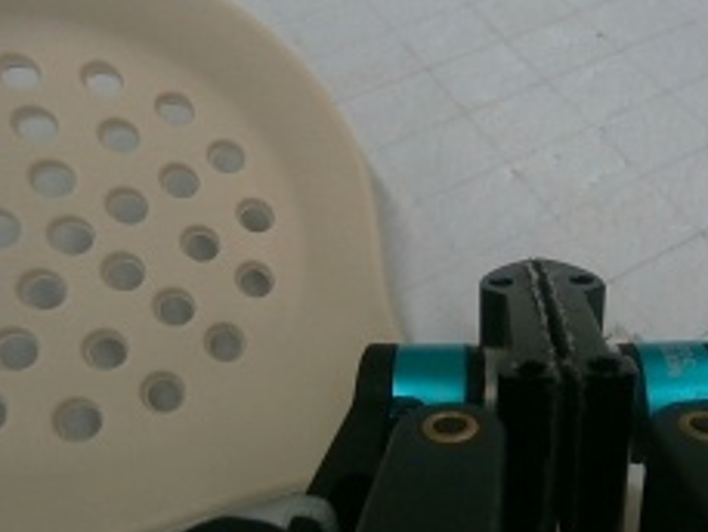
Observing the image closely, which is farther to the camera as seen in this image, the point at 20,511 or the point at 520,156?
the point at 520,156

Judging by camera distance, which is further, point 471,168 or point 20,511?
point 471,168

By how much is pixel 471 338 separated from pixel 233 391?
4.3cm

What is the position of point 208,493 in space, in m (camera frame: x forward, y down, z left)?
(0.102, 0.034, 0.021)

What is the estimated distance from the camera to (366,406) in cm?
8.1

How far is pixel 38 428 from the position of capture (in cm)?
11.1

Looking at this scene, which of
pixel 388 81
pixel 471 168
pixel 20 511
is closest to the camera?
pixel 20 511

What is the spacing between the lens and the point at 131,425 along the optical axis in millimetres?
115

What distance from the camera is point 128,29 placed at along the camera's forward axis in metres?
0.13

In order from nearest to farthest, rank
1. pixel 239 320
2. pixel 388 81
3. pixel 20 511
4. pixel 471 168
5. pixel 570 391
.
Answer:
pixel 570 391, pixel 20 511, pixel 239 320, pixel 471 168, pixel 388 81

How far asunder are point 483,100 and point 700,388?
10.7 centimetres

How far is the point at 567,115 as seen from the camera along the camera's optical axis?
15.6cm

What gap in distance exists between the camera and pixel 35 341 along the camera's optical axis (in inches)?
4.64

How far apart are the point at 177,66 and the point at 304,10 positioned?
2.81 inches

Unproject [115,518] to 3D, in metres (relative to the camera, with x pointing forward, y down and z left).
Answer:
(0.105, 0.038, 0.035)

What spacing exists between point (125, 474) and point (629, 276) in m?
0.10

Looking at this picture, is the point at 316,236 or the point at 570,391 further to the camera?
the point at 316,236

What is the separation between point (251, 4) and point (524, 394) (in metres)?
0.16

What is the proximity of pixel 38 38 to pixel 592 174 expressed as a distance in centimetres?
11.0

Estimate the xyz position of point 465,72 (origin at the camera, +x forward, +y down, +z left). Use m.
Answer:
(0.170, -0.049, -0.029)

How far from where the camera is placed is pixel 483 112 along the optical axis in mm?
161

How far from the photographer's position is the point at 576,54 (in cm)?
16.9

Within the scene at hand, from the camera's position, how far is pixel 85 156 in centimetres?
12.7
